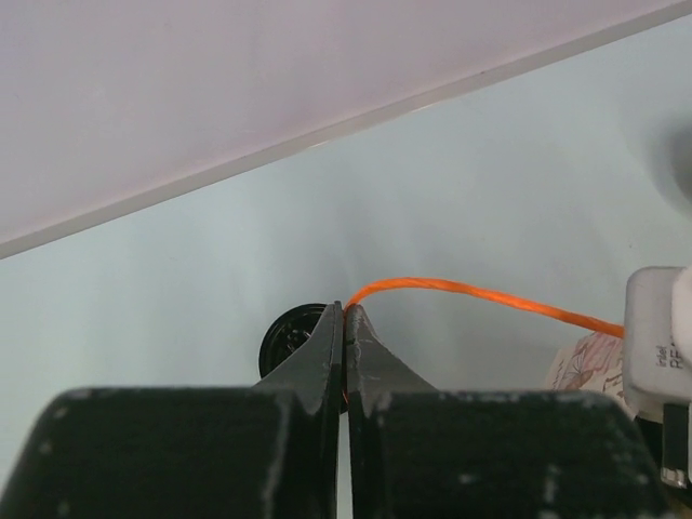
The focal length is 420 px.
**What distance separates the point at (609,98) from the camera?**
47.2 centimeters

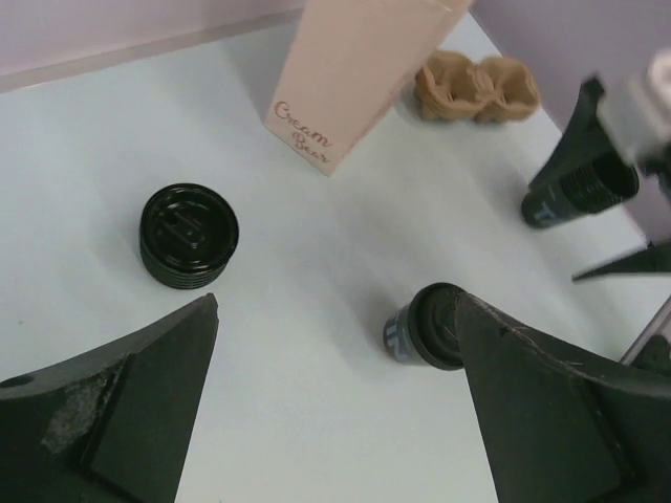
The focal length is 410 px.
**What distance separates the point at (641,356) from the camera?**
62.8 centimeters

